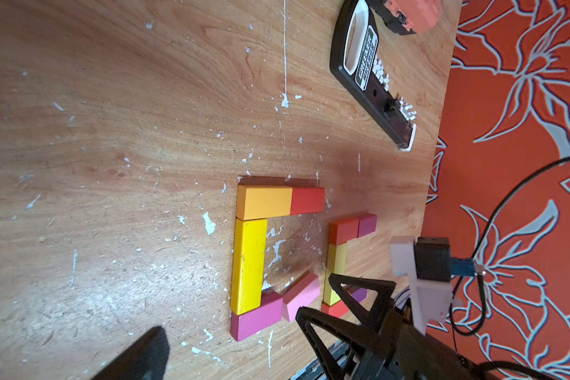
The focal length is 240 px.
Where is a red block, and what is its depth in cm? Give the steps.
Pixel: (307, 197)
Opposite edges: (307, 187), (307, 213)
Size in pixels = 213 - 187 = 26 px
Real size ≈ 2.9 cm
Depth = focal length × real size / size in pixels = 240 × 2.9 / 26 = 26.8 cm
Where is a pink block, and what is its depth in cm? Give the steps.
Pixel: (248, 323)
Opposite edges: (230, 329), (282, 302)
Size in pixels = √((282 - 230)² + (329 - 302)²) = 59 px
Real size ≈ 6.4 cm
Depth = focal length × real size / size in pixels = 240 × 6.4 / 59 = 26.0 cm
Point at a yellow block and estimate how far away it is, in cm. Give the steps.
Pixel: (251, 230)
Opposite edges: (244, 312), (251, 220)
Size in pixels = √((251 - 244)² + (312 - 220)²) = 92 px
Real size ≈ 9.0 cm
Depth = focal length × real size / size in pixels = 240 × 9.0 / 92 = 23.5 cm
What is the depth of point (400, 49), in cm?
39.4
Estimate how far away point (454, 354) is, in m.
0.194
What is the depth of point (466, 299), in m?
0.661
